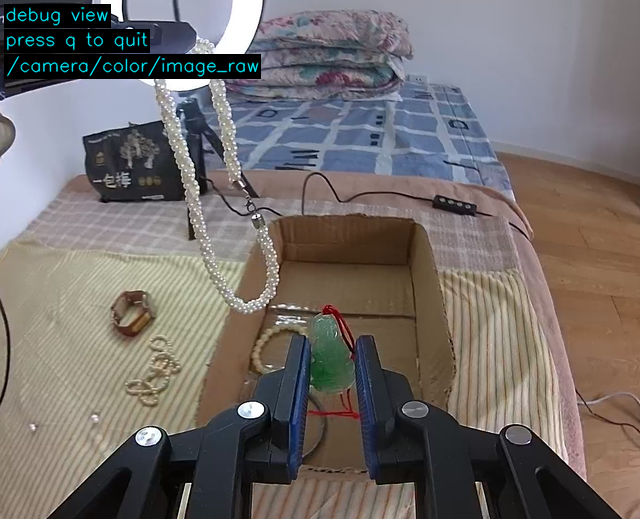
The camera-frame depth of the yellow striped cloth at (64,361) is 0.30m.
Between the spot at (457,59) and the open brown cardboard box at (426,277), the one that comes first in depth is the open brown cardboard box at (426,277).
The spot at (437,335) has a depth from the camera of 0.26m.
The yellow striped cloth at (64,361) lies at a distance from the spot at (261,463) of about 0.38m.
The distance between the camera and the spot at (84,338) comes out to 0.33m.
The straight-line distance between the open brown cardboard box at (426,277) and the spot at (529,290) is 0.16m.
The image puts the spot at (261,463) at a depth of 0.06m.
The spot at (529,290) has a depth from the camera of 0.35m.
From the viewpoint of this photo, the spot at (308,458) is 0.23m away.
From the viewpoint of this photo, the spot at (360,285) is 0.36m away.
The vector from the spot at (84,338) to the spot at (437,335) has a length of 0.39m.
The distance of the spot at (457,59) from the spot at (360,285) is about 1.40m.
